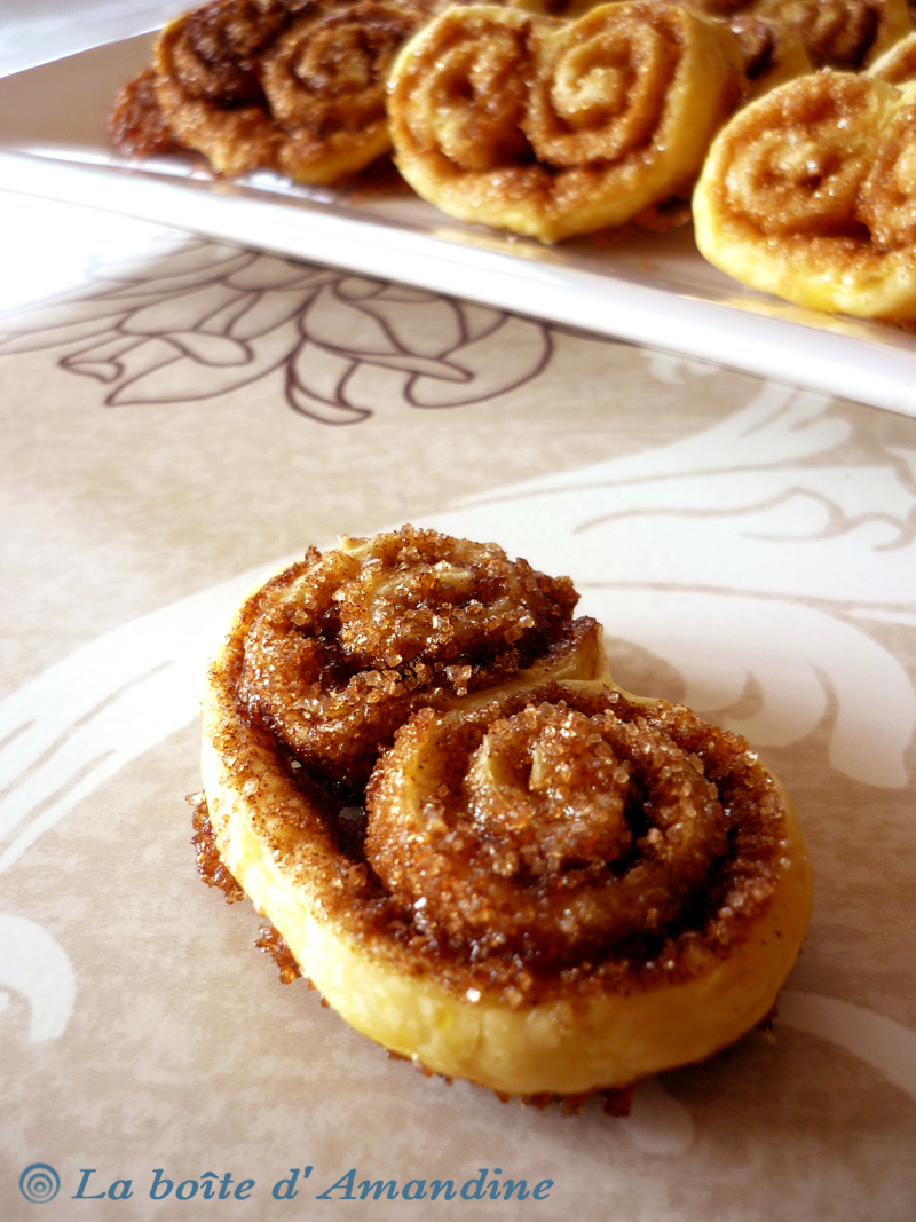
Operator: Report the depth value at the palmier pastry at (511, 844).
1) 4.3 cm 2) 7.8 cm 3) 14.3 cm 4) 26.1 cm
Robot: 3)
Operator: Tell me the distance between the palmier pastry at (511, 844) and the surface at (670, 1033).
1) 0.4 cm 2) 2.0 cm 3) 4.4 cm 4) 0.9 cm
Robot: 2)
Operator: What's the camera's distance to the surface at (842, 892)?
1) 8.1 cm 2) 16.1 cm 3) 4.1 cm
Robot: 2)
Operator: Length of the straight line joining the surface at (463, 821) and the surface at (842, 892)?
1) 4.0 cm 2) 7.5 cm 3) 13.9 cm 4) 25.7 cm
Robot: 1)
Operator: depth from camera for the surface at (670, 1033)
1) 13.8 cm 2) 9.3 cm 3) 30.9 cm 4) 20.7 cm
Robot: 1)
Operator: the depth at the surface at (463, 821)?
1) 1.5 cm 2) 14.6 cm 3) 6.8 cm 4) 3.2 cm
Robot: 2)
